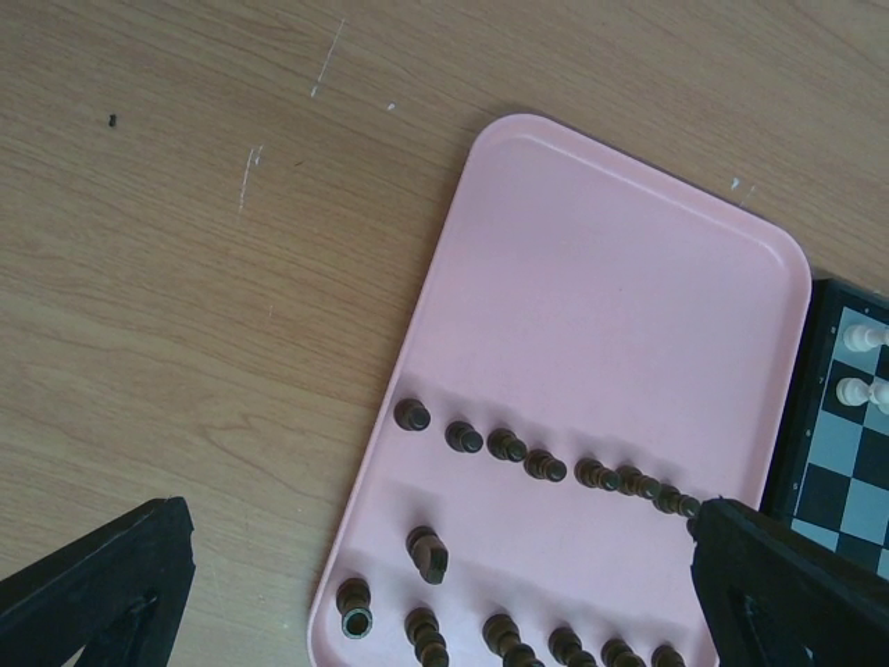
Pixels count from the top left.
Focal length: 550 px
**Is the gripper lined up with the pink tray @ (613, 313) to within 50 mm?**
No

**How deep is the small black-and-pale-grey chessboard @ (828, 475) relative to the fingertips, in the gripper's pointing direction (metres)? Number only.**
0.179

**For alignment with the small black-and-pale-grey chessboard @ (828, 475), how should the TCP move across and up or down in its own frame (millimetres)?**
225 to the right; 134 down

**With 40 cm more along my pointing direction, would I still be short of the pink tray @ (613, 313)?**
No

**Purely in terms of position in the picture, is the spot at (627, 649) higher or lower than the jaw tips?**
Lower

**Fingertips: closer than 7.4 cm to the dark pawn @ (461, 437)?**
No

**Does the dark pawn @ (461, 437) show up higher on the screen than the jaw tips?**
Yes

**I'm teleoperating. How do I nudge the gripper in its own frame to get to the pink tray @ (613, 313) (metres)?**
0.095 to the right; 0.045 down; 0.210 forward

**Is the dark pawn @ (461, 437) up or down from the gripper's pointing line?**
down

